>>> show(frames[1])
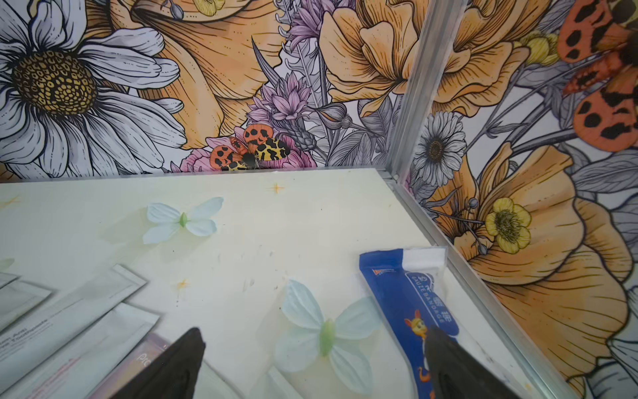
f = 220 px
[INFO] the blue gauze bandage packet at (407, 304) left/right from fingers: right 0.10m
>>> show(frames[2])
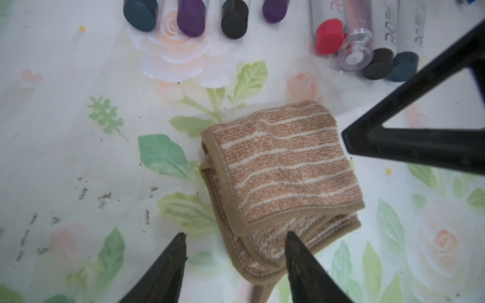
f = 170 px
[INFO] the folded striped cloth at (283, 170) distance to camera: 0.14m
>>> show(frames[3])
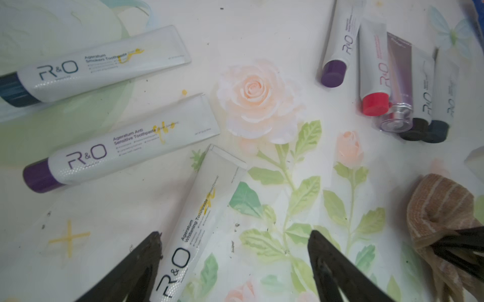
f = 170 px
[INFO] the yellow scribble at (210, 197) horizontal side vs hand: left
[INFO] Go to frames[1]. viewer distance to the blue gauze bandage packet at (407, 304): 0.24m
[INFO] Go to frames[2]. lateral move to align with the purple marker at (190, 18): left 0.05m
